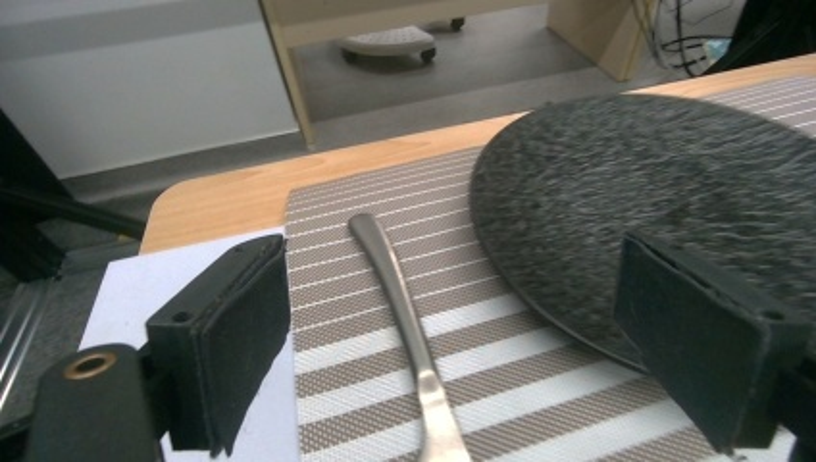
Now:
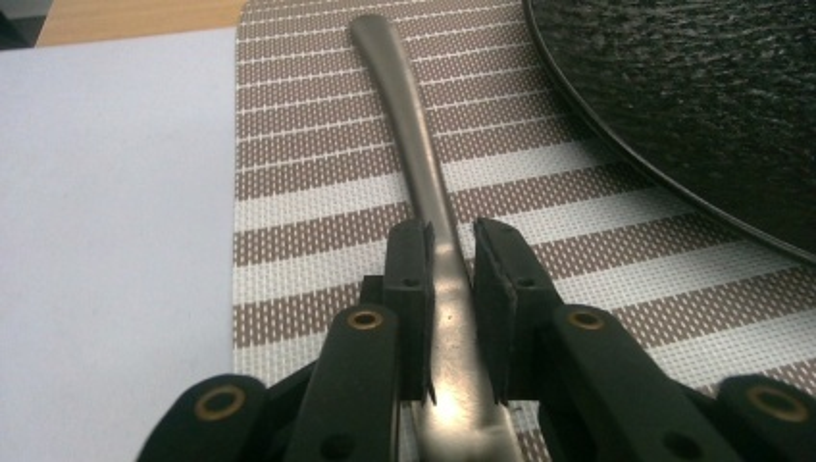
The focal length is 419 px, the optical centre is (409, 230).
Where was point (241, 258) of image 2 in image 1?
[301, 393]
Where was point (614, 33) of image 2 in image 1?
[532, 217]
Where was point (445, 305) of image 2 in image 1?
[433, 415]
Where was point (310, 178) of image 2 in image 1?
[341, 332]
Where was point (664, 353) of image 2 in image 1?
[573, 439]
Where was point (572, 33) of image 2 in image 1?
[503, 223]
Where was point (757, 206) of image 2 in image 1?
[616, 336]
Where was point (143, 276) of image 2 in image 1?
hidden
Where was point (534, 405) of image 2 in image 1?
out of view
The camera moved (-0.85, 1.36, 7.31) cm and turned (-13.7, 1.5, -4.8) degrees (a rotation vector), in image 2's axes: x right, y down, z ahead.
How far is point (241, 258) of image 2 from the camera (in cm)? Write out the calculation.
Same point in image 1: (301, 393)
Lens distortion: small
With the camera's turn undone = (301, 393) rotated by (13.7, -1.5, 4.8) degrees = (287, 277)
Disparity in x = 287 - 241 = 46 px
Pixels from centre = 287 - 409 = -122 px
Depth = (focal length * move right - pixels from centre * move ahead) / disparity = (419 * (-0.85) - (-122) * 7.31) / 46 = (-356.15 - (-891.82)) / 46 = 535.67 / 46 = 11.6 cm
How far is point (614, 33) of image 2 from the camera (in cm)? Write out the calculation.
Same point in image 1: (532, 217)
Lens distortion: small
With the camera's turn undone = (532, 217) rotated by (13.7, -1.5, 4.8) degrees = (529, 125)
Disparity in y = 125 - 33 = 92 px
Pixels from centre = 125 - 230 = -105 px
Depth = (focal length * move down - pixels from centre * move ahead) / disparity = (419 * 1.36 - (-105) * 7.31) / 92 = (569.84 - (-767.55)) / 92 = 1337.39 / 92 = 14.5 cm
